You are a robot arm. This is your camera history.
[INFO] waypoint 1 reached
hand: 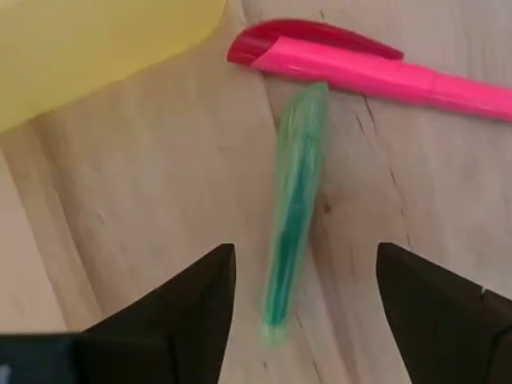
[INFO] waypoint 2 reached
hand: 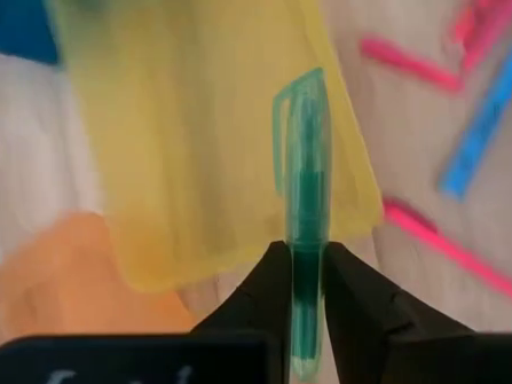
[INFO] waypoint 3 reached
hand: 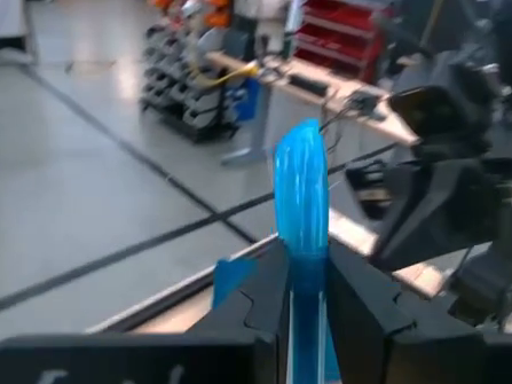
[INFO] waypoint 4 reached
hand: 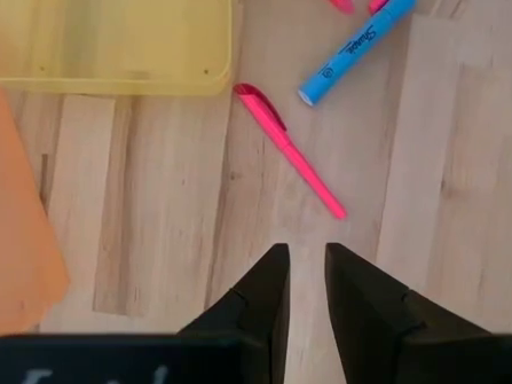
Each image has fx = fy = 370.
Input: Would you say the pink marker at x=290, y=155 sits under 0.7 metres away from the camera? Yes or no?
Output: Yes
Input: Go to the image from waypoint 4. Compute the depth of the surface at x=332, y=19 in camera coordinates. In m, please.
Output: 0.304
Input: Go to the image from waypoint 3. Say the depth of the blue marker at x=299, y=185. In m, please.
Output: 0.099
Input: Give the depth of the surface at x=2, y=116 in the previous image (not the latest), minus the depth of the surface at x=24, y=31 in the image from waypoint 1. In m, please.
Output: 3.032
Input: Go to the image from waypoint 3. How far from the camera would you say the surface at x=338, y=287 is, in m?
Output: 0.085
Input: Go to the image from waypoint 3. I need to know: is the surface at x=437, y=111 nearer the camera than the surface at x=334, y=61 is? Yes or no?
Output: Yes
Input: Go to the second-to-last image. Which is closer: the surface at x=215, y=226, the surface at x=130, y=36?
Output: surface at x=215, y=226
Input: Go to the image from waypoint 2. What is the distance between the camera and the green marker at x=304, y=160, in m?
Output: 0.094
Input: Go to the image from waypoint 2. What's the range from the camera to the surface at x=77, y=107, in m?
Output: 0.353
